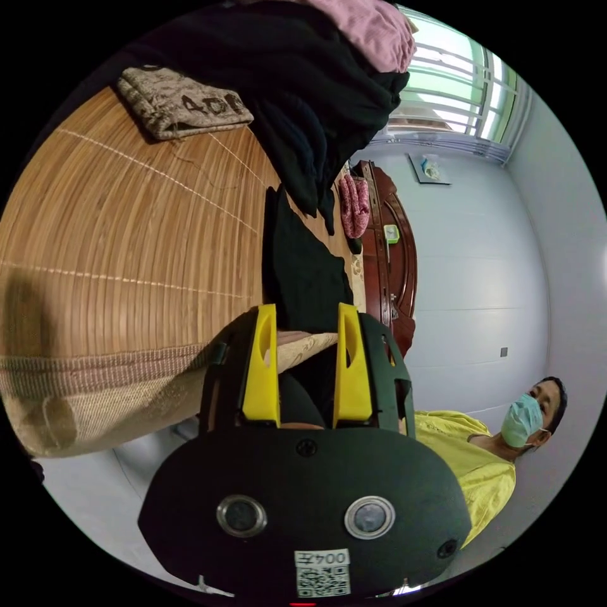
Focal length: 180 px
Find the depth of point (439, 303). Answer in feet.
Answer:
5.4ft.
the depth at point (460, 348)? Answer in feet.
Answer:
5.0ft.
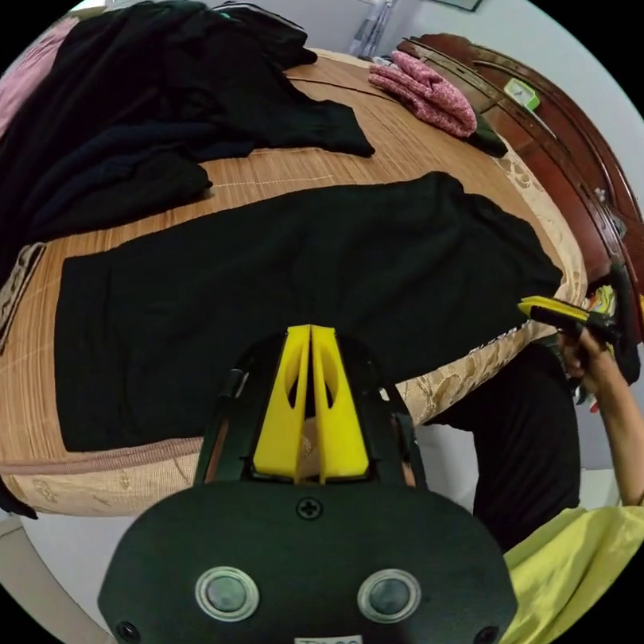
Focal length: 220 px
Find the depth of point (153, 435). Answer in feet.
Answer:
0.4ft.
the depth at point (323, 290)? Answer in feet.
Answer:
0.6ft.
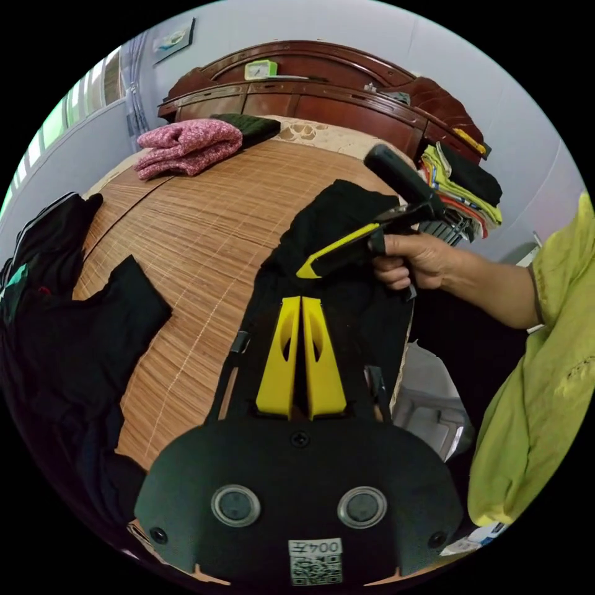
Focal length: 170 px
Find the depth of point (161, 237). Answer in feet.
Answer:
1.0ft.
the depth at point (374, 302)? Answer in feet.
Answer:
0.8ft.
